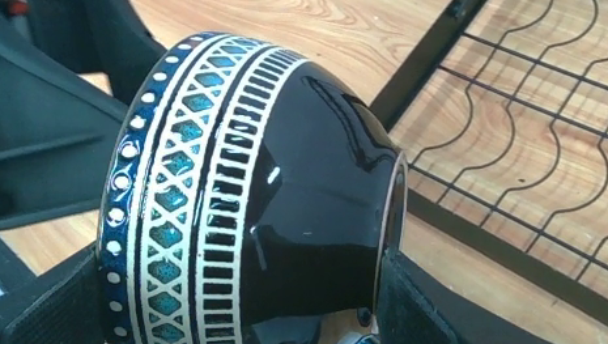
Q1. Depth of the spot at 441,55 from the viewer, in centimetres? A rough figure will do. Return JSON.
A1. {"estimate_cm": 48}

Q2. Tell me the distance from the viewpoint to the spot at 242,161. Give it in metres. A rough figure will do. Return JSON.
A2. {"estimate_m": 0.12}

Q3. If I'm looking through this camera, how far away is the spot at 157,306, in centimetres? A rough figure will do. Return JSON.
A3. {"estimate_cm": 12}

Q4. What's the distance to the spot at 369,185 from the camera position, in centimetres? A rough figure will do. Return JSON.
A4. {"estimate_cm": 13}

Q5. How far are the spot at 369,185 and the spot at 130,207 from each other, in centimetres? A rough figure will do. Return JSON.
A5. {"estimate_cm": 5}

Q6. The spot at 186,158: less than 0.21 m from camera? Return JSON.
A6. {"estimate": true}

